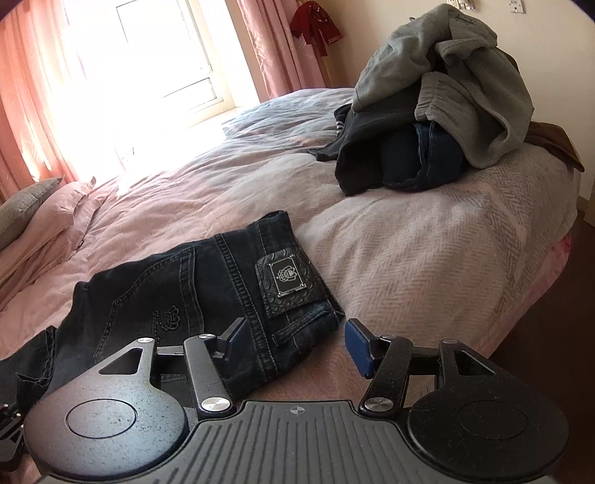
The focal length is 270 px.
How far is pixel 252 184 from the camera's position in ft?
1.645

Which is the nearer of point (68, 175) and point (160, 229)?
point (160, 229)

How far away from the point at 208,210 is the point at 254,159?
24.0 centimetres

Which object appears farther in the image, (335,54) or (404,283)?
(335,54)

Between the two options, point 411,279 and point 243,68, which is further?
point 243,68

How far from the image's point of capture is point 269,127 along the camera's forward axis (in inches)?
36.26

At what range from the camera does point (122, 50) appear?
1.606 meters

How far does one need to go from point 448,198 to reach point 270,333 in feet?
0.880

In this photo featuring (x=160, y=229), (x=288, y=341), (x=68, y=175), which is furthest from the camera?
(x=68, y=175)

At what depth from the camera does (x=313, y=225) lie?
36.3cm

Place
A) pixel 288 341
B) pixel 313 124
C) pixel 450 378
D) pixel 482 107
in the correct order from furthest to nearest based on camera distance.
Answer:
1. pixel 313 124
2. pixel 482 107
3. pixel 288 341
4. pixel 450 378

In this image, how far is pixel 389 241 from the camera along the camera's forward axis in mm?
283

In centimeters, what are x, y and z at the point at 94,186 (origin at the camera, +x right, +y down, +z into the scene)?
(-92.1, -34.6, 102.5)

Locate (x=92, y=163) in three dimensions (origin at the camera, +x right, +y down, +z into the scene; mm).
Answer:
(-1452, -710, 1545)

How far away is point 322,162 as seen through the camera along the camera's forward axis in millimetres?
507

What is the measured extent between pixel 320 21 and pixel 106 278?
2.250m

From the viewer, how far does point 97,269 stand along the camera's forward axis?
51.8 cm

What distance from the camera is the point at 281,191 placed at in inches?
17.36

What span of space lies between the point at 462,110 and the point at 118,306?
57.4 centimetres

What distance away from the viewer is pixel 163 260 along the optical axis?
30.8 cm

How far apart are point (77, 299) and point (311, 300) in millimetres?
354

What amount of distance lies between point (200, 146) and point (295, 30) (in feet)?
4.688

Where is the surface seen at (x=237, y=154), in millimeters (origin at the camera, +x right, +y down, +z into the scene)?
(-156, -302, 740)
